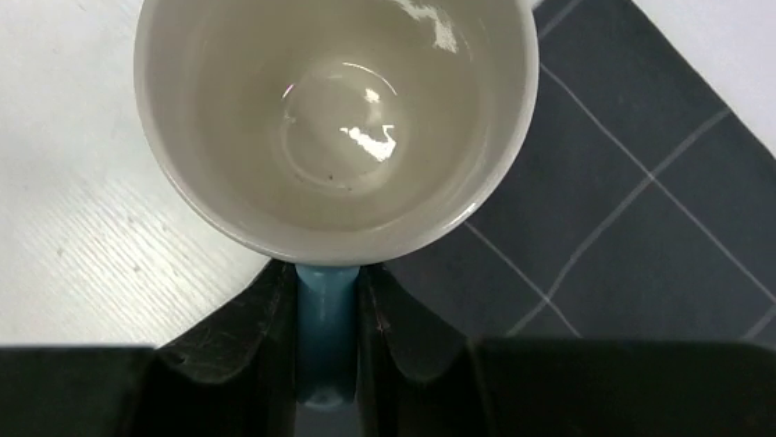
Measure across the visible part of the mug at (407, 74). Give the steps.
Actual span ≈ 7.9 cm
Edge pixels: (191, 204), (527, 2)
Span in pixels = sqrt((527 - 191)^2 + (204 - 2)^2) = 392 px
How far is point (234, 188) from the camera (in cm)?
12.2
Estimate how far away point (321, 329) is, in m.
0.118
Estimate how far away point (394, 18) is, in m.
0.140
